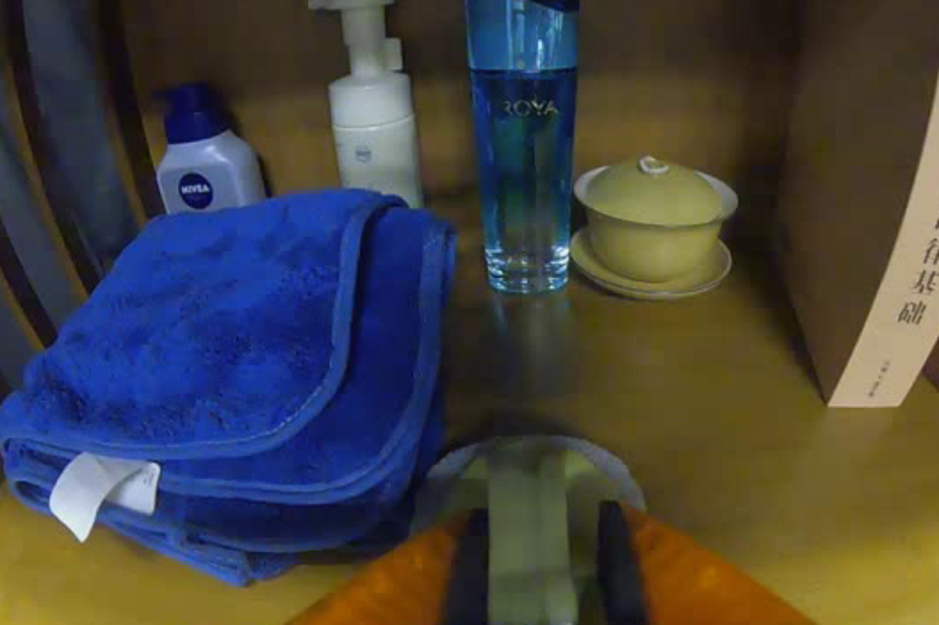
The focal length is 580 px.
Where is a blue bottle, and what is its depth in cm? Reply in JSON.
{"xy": [517, 13], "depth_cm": 23.0}
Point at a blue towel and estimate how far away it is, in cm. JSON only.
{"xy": [241, 365], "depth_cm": 17.8}
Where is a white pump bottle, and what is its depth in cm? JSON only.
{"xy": [375, 125], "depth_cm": 29.3}
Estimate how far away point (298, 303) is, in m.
0.189
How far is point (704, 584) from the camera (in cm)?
9.7
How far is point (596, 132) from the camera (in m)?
0.335
